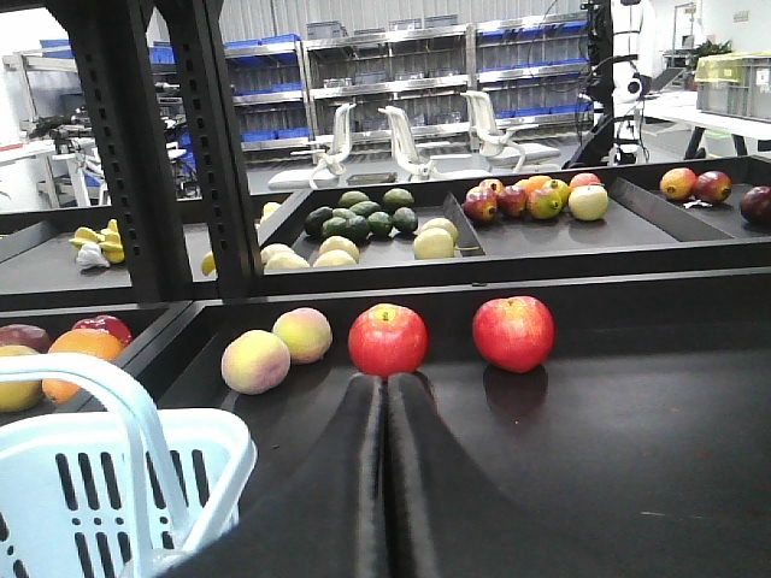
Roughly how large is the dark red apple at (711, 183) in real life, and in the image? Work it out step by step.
Real span: about 7.1 cm
Opposite edges: (711, 171), (711, 202)
Apparent span = 202 - 171 = 31 px
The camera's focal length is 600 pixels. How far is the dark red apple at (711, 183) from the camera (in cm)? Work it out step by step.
Distance from the camera = focal length * real span / apparent span = 600 * 7.1 / 31 = 137.4 cm
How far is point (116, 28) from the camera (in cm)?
81.4
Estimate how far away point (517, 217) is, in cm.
142.7
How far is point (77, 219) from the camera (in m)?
1.697
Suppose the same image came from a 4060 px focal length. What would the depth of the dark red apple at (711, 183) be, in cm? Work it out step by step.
Distance from the camera = focal length * real span / apparent span = 4060 * 7.1 / 31 = 929.9 cm
